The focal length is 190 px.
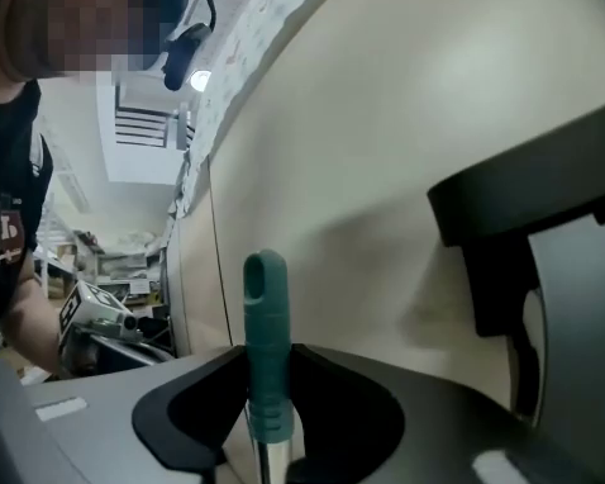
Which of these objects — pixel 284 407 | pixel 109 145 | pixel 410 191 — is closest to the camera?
pixel 284 407

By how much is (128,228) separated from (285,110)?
137.29 inches

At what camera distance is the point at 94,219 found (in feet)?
6.304

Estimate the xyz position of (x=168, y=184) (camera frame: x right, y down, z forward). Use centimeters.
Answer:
(-169.8, -77.9, 206.4)

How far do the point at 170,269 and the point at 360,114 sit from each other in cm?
194.1

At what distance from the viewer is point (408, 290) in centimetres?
14.7

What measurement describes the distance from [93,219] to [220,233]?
333.1cm

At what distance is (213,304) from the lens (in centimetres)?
53.7

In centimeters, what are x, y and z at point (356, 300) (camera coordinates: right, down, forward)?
(5.3, 5.6, 18.1)

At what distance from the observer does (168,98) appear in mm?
2858

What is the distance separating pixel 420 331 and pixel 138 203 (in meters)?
3.138

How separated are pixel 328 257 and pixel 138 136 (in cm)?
333.4

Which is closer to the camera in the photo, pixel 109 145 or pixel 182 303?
pixel 182 303

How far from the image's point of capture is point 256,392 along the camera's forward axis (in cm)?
8.6

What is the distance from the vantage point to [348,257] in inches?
7.38

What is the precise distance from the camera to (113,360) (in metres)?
0.114

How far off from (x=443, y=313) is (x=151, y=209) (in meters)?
3.253

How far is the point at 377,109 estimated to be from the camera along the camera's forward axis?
157 mm

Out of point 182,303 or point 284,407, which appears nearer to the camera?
point 284,407

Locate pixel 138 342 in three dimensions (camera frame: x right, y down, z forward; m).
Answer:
(-0.213, 0.134, 0.177)

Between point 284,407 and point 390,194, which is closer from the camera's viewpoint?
point 284,407

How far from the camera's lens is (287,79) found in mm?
247

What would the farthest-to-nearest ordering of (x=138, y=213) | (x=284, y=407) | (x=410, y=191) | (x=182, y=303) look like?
(x=138, y=213) > (x=182, y=303) > (x=410, y=191) > (x=284, y=407)
